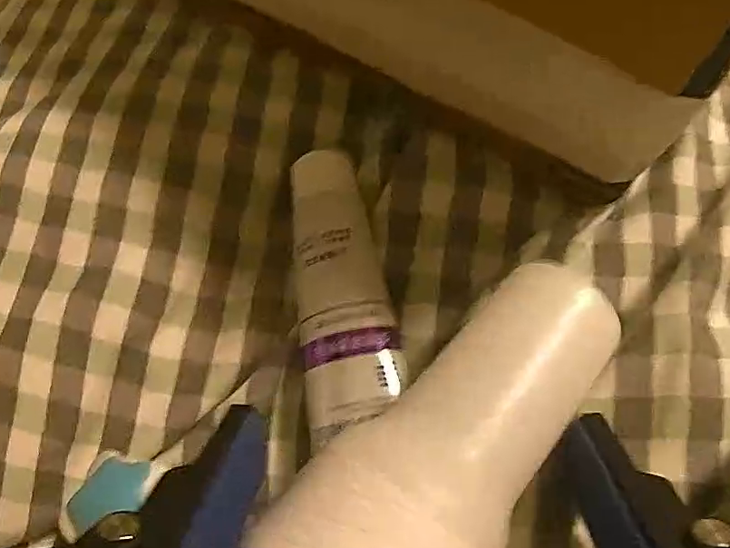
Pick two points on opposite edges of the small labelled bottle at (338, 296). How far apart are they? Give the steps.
Real size ≈ 2.4 cm
Edge pixels: (297, 302), (386, 291)
Size in pixels = √((386 − 297)² + (302 − 291)²) = 90 px
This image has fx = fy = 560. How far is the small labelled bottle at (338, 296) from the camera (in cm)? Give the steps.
Depth = focal length × real size / size in pixels = 560 × 2.4 / 90 = 14.9 cm
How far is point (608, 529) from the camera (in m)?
0.086
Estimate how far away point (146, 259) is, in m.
0.156
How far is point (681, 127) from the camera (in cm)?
12.9
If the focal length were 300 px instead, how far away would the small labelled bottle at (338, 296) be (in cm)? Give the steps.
Depth = focal length × real size / size in pixels = 300 × 2.4 / 90 = 8.0 cm
